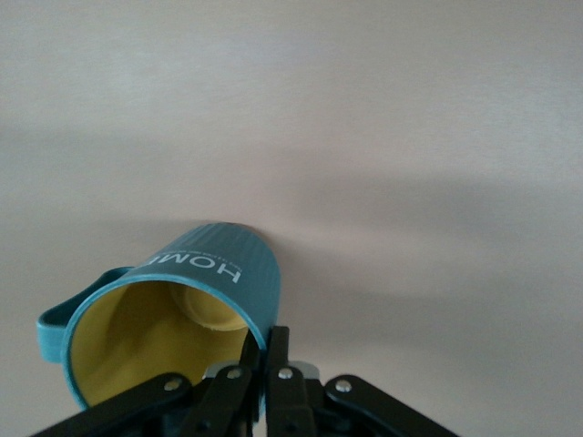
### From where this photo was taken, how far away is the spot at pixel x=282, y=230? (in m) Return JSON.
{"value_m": 0.224}

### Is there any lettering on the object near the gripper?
Yes, there is white lettering on its side.

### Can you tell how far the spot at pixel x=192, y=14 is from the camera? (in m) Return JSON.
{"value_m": 0.197}

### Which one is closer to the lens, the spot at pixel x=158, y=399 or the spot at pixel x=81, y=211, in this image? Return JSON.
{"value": "spot at pixel x=158, y=399"}

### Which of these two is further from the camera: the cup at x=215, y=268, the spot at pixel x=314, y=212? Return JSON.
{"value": "spot at pixel x=314, y=212"}

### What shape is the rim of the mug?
The rim of the mug is round.

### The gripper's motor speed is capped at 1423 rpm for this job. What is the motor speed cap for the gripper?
1423 rpm

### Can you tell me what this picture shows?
A blue mug with a yellow inside lies on its side on a plain pale surface, with a black gripper at the bottom edge of the view.

